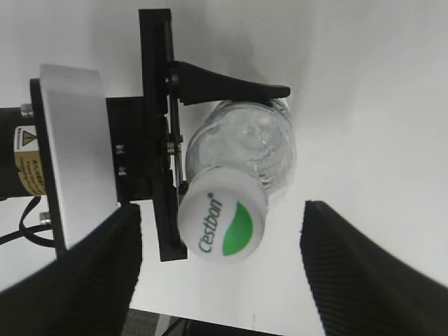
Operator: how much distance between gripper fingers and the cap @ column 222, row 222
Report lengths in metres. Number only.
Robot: 0.004
